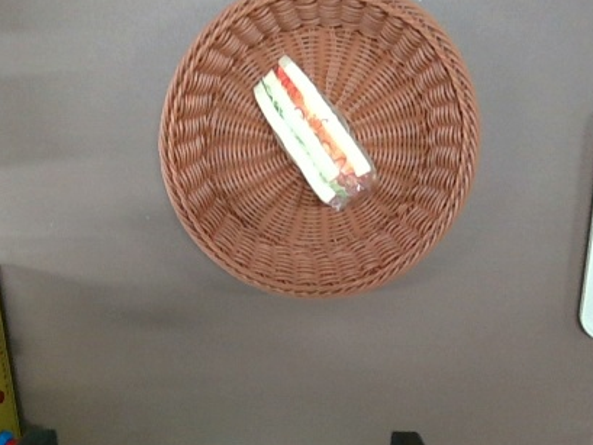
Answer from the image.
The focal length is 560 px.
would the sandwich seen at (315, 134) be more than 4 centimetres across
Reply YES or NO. YES.
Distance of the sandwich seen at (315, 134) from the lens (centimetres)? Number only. 47.3
